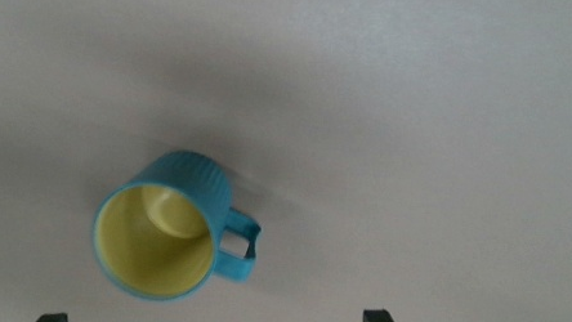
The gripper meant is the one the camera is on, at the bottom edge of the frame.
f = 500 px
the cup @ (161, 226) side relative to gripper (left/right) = left
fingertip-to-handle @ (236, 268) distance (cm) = 21
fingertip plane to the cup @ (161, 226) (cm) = 25
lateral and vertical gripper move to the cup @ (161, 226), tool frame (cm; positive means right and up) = -6, -4
